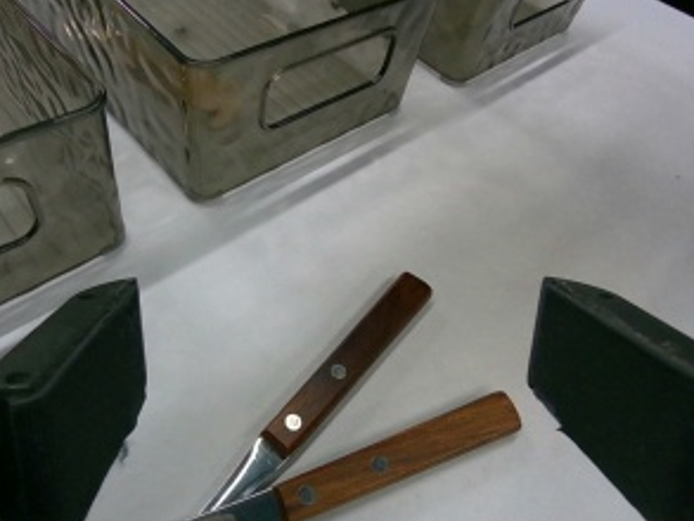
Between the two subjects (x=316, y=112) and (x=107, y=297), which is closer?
(x=107, y=297)

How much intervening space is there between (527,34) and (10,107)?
12.82 inches

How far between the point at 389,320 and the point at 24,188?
0.144 metres

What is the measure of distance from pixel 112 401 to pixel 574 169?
30.3 centimetres

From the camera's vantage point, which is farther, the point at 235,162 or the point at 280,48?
the point at 235,162

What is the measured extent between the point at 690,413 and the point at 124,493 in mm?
161

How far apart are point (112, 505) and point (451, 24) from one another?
0.311 m

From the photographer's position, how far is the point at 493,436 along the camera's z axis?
0.195m

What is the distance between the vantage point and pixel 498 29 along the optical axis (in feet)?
1.076

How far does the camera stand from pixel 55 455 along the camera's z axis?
62 mm

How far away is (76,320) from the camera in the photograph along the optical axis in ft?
0.248

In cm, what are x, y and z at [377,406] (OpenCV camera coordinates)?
(1.2, 5.7, 20.1)

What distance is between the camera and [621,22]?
45.1 cm

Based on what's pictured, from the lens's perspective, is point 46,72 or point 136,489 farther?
point 46,72

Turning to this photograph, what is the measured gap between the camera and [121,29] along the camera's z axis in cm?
20.9

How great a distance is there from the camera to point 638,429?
77mm

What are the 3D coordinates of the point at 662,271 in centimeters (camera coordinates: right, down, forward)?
(16.1, 0.6, 27.9)

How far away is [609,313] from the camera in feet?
0.273

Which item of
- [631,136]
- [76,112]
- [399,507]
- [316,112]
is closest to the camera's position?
[76,112]

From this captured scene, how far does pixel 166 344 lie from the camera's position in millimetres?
197

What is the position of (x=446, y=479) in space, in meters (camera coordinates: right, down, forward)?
(0.036, 0.080, 0.190)

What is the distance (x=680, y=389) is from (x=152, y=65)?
20.5 cm

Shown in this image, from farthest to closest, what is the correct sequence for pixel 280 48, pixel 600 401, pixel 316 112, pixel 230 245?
pixel 316 112, pixel 230 245, pixel 280 48, pixel 600 401
